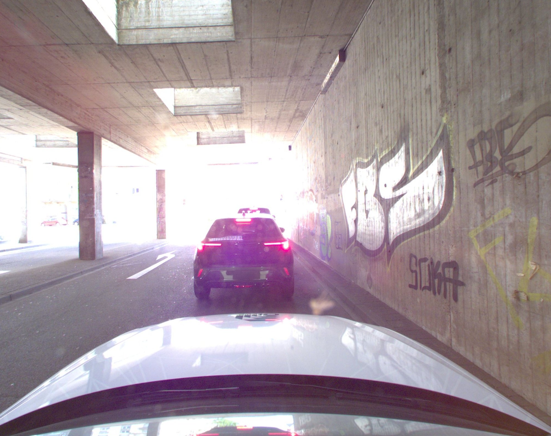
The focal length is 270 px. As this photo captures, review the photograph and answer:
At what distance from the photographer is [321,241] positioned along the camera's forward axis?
320 inches

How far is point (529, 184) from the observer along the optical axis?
7.03 feet

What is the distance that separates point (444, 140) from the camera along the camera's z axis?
9.66 ft

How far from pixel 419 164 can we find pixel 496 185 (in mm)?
1070

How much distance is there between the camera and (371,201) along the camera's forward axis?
474 centimetres

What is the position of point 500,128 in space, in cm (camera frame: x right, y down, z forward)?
(183, -73, 235)

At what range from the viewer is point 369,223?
485cm

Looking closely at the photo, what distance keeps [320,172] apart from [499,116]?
572cm

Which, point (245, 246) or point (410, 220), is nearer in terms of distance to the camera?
point (410, 220)

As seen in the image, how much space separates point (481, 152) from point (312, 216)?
6.72m

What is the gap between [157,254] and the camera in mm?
9882

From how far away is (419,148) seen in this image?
11.1 feet

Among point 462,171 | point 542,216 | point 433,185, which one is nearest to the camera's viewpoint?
point 542,216

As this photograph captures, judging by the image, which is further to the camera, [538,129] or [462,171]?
[462,171]

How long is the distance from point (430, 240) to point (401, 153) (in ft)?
4.01

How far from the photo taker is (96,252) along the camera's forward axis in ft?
26.7

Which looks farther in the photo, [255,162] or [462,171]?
[255,162]

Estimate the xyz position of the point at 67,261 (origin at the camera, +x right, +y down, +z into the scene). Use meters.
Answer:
(-6.49, 1.32, 7.81)

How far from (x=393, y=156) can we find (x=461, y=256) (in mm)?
1729

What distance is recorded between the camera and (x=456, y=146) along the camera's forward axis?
9.27ft

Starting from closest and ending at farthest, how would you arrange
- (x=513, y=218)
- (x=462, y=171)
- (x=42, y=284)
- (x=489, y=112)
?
(x=513, y=218) → (x=489, y=112) → (x=462, y=171) → (x=42, y=284)

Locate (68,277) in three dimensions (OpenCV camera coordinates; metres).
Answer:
(-4.97, 1.40, 6.01)

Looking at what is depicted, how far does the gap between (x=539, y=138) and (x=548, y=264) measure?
884 millimetres
